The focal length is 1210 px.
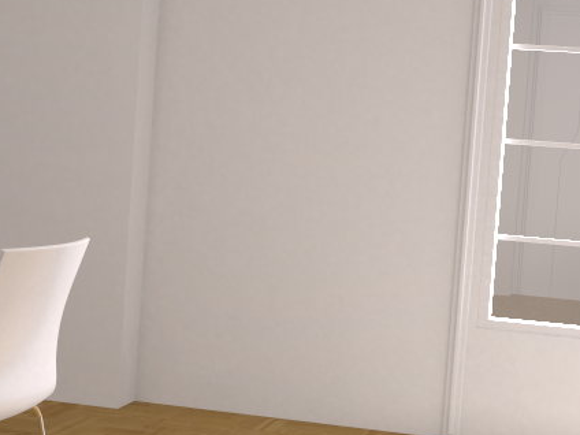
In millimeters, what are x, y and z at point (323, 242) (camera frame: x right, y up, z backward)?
(149, -110, -5325)

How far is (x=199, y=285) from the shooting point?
5.50 meters

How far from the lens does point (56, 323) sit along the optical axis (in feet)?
11.6

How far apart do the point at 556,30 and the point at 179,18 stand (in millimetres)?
1668

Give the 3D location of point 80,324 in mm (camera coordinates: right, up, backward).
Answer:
(-921, -474, -5477)

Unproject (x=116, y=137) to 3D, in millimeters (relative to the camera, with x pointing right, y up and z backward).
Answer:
(-750, 350, -5386)

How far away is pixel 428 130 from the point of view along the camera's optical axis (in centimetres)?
517

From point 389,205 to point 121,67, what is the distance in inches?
51.7

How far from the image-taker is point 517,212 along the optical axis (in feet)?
16.8

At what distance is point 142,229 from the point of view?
5.54 meters

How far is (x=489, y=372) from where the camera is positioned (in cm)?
514

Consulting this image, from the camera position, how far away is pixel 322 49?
208 inches

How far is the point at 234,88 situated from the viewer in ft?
17.7

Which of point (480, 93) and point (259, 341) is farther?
point (259, 341)

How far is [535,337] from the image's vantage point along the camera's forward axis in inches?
200

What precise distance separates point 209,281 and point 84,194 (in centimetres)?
67

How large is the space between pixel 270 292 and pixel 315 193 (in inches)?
19.1

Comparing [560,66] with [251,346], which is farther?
[251,346]

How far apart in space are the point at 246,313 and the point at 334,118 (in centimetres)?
96

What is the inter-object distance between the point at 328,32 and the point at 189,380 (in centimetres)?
168
